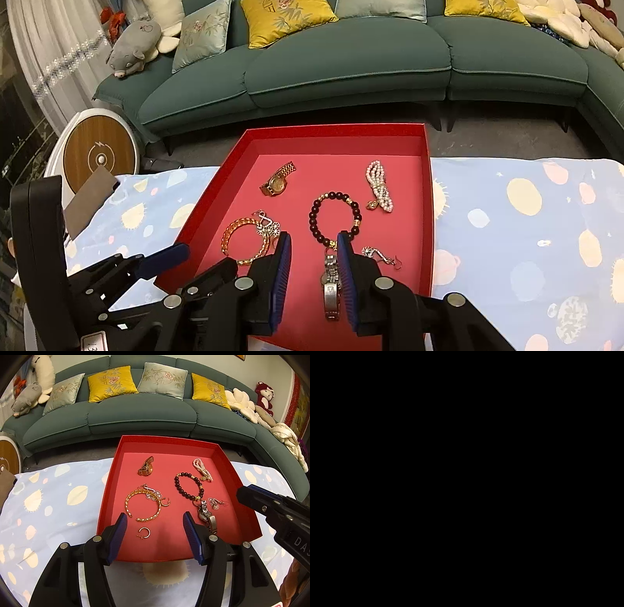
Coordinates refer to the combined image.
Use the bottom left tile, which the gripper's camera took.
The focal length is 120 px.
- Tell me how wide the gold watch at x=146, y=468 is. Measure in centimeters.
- About 2.4 centimeters
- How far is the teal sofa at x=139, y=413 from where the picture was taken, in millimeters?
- About 613 millimeters
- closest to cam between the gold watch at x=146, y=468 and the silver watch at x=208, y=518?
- The silver watch
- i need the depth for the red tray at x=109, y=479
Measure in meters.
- About 0.174 meters
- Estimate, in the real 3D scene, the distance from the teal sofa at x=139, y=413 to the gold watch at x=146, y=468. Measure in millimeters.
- About 551 millimeters
